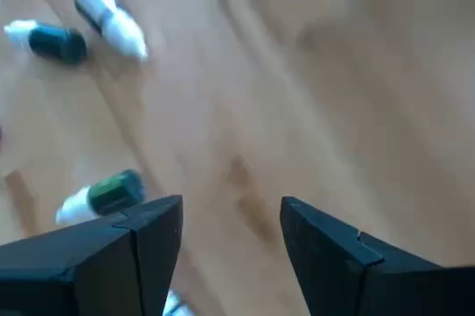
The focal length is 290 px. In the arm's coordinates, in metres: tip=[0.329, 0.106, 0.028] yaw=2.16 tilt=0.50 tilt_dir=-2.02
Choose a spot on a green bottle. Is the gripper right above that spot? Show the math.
Green bottle: pixel (101, 197)
Going straight down, the gripper lands at: (249, 198)
Offset right in the picture ≈ -0.074 m
Offset up in the picture ≈ 0.000 m
Picture right, in the arm's axes = (cos(yaw), sin(yaw)) = (cos(2.16), sin(2.16)) = (-0.556, 0.831)
Picture up, in the arm's axes = (-sin(yaw), cos(yaw)) = (-0.831, -0.556)
Move = offset right × picture right + offset up × picture up = -0.074 × (-0.556, 0.831) + 0.000 × (-0.831, -0.556) = (0.041, -0.061) m
Target = tip + move = (0.329, 0.106) + (0.041, -0.061) = (0.370, 0.045) m
Distance to move = √(0.041² + (-0.061)²) = 0.073 m
Lined up (within 0.02 m)? 0.073 ≥ 0.02, so no
